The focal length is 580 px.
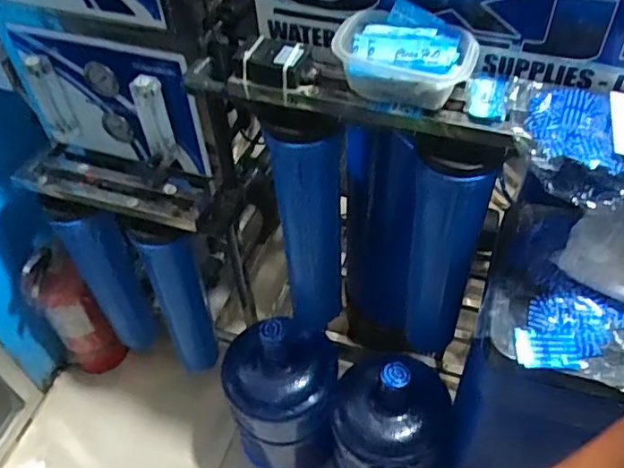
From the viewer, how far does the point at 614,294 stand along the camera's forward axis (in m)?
0.790

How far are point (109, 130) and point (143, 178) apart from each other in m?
0.108

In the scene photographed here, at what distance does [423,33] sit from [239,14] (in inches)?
22.88

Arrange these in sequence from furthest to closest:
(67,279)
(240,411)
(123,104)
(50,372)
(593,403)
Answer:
(50,372)
(67,279)
(240,411)
(123,104)
(593,403)

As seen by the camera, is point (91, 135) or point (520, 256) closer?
point (520, 256)

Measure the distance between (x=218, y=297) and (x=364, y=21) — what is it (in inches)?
41.97

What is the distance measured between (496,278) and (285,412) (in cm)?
56.2

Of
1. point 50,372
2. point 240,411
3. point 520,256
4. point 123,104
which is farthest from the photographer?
point 50,372

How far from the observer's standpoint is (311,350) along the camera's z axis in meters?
1.392

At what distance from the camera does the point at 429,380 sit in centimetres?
119.4

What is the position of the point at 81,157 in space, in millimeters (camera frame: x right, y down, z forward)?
(-463, -154, 1201)

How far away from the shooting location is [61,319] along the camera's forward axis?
146.5cm

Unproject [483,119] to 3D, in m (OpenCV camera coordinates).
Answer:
(0.220, -0.147, 0.725)

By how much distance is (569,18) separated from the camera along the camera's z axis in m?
0.683

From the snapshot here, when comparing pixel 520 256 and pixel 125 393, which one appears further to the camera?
pixel 125 393

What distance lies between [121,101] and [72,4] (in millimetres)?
177

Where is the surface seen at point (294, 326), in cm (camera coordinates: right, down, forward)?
(-3.7, 20.8, 131.4)

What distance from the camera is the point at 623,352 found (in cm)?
75.1

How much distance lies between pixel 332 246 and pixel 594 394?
513 mm

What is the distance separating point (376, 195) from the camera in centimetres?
103.2

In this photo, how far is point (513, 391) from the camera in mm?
795

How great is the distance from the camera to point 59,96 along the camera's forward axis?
1.092 metres

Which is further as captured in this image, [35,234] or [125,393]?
[125,393]
